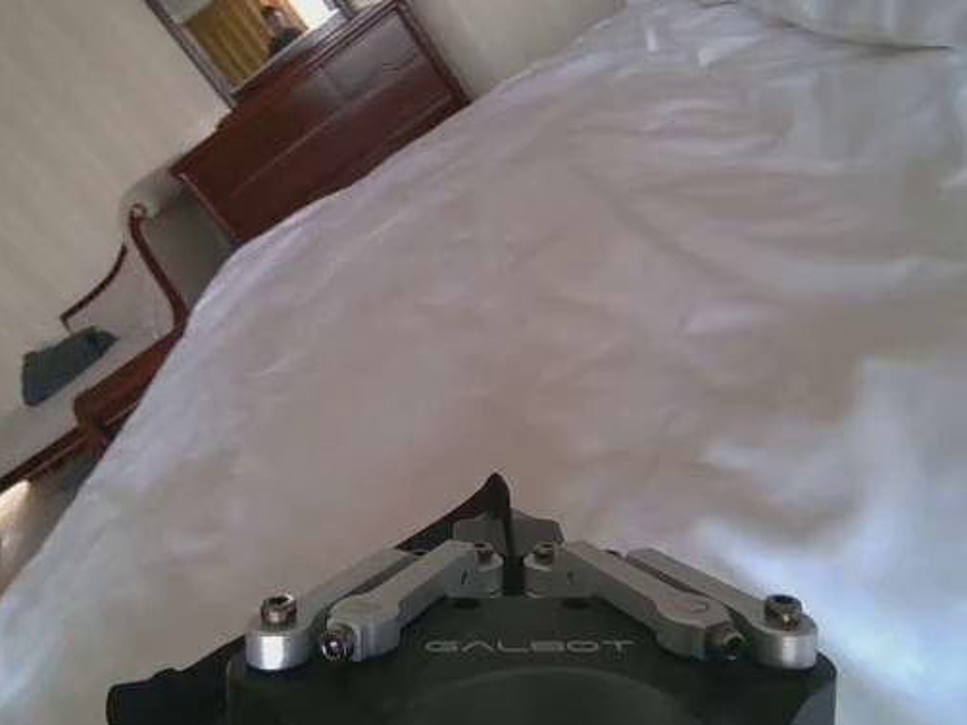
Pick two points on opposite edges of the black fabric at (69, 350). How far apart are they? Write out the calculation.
Real span ≈ 45.7 cm
Edge pixels: (21, 388), (97, 329)
Span in the image = sqrt((97 - 21)^2 + (388 - 329)^2) = 96 px
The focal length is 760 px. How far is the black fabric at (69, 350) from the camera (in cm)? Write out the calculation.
Depth = focal length * real span / span in the image = 760 * 45.7 / 96 = 361.8 cm
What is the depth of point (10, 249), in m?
3.64
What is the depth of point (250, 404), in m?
0.81
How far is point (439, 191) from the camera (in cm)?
105.2
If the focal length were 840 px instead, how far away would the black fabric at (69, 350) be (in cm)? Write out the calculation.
Depth = focal length * real span / span in the image = 840 * 45.7 / 96 = 399.9 cm
